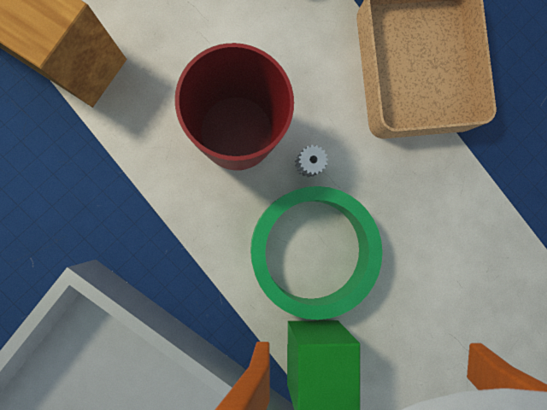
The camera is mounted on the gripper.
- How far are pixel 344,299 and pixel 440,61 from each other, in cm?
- about 21 cm
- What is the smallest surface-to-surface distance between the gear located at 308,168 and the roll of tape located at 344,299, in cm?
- about 1 cm
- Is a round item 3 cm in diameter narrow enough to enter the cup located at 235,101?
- yes
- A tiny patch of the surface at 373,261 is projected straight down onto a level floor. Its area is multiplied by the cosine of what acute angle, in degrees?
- about 0 degrees
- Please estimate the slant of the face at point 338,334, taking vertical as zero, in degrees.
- about 0 degrees
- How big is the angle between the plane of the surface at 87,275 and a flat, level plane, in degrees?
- about 90 degrees
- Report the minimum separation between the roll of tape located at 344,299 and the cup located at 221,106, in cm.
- about 3 cm
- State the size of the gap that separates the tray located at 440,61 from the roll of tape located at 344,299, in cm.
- about 6 cm
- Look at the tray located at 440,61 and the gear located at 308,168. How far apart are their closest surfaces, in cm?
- about 5 cm
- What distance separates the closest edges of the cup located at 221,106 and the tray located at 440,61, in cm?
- about 8 cm
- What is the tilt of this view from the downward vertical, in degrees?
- about 5 degrees
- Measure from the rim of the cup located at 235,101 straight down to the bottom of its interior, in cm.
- about 8 cm
